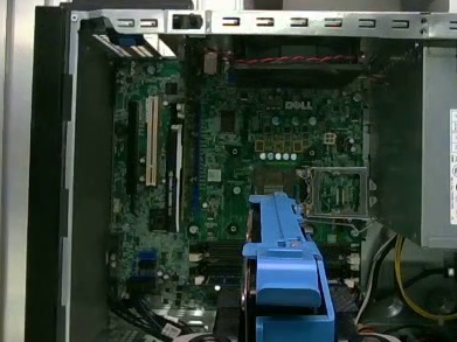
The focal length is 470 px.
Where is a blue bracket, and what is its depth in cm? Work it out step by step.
Position in the image: (295, 340)
Edges: (258, 304), (331, 298)
Size in pixels = √((331 − 258)² + (304 − 298)²) = 73 px
Actual size ≈ 2.1 cm
Distance = focal length × actual size ÷ size in pixels = 470 × 2.1 ÷ 73 = 13.5 cm
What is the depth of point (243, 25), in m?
0.300
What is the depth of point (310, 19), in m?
0.300
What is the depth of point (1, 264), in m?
0.471
